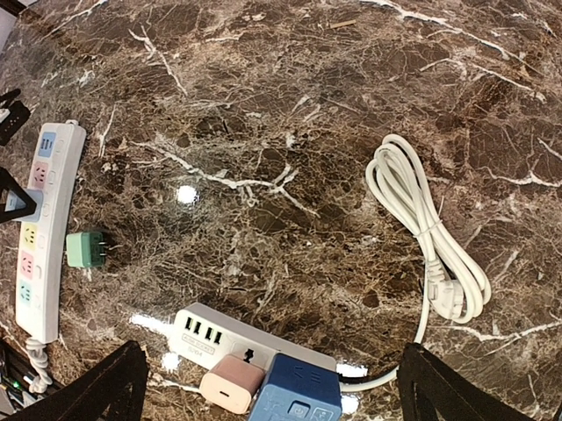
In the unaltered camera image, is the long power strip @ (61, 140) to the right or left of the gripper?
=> Left.
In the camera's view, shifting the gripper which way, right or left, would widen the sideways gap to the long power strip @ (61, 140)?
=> Right.
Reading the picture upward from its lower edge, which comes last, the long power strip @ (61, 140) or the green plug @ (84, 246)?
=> The long power strip.
